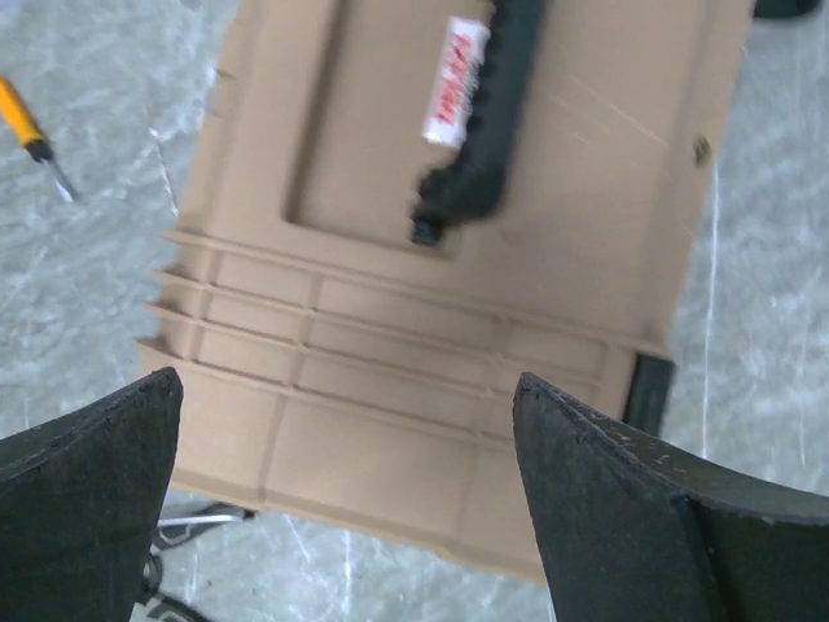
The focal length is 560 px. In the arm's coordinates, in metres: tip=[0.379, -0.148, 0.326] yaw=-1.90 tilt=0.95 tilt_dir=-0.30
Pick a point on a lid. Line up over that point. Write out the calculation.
Lid: at (404, 364)
Spot straight below the gripper: (364, 367)
Gap right in the image ≈ 0.018 m
Gap up in the image ≈ 0.002 m
Image right, in the arm's axes = (cos(yaw), sin(yaw)) = (cos(-1.90), sin(-1.90)) = (-0.323, -0.946)
Image up, in the arm's axes = (-sin(yaw), cos(yaw)) = (0.946, -0.323)
Move = gap right · image right + gap up · image up = 0.018 · (-0.323, -0.946) + 0.002 · (0.946, -0.323) = (-0.004, -0.018) m
Goal = tip + move = (0.379, -0.148) + (-0.004, -0.018) = (0.375, -0.166) m
Length of the move = √((-0.004)² + (-0.018)²) = 0.018 m
Already lined up (within 0.02 m)? 0.018 < 0.02, so yes
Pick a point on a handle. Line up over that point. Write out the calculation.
Handle: at (473, 136)
Spot straight below the gripper: (364, 367)
Gap right in the image ≈ 0.041 m
Gap up in the image ≈ 0.084 m
Image right, in the arm's axes = (cos(yaw), sin(yaw)) = (cos(-1.90), sin(-1.90)) = (-0.323, -0.946)
Image up, in the arm's axes = (-sin(yaw), cos(yaw)) = (0.946, -0.323)
Move = gap right · image right + gap up · image up = 0.041 · (-0.323, -0.946) + 0.084 · (0.946, -0.323) = (0.066, -0.066) m
Goal = tip + move = (0.379, -0.148) + (0.066, -0.066) = (0.445, -0.214) m
Length of the move = √(0.066² + (-0.066)²) = 0.093 m
Already lined up (within 0.02 m)? 0.093 ≥ 0.02, so no
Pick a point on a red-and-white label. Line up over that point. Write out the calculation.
Red-and-white label: at (452, 80)
Spot straight below the gripper: (364, 367)
Gap right in the image ≈ 0.040 m
Gap up in the image ≈ 0.133 m
Image right, in the arm's axes = (cos(yaw), sin(yaw)) = (cos(-1.90), sin(-1.90)) = (-0.323, -0.946)
Image up, in the arm's axes = (-sin(yaw), cos(yaw)) = (0.946, -0.323)
Move = gap right · image right + gap up · image up = 0.040 · (-0.323, -0.946) + 0.133 · (0.946, -0.323) = (0.113, -0.081) m
Goal = tip + move = (0.379, -0.148) + (0.113, -0.081) = (0.492, -0.229) m
Length of the move = √(0.113² + (-0.081)²) = 0.139 m
Already lined up (within 0.02 m)? 0.139 ≥ 0.02, so no
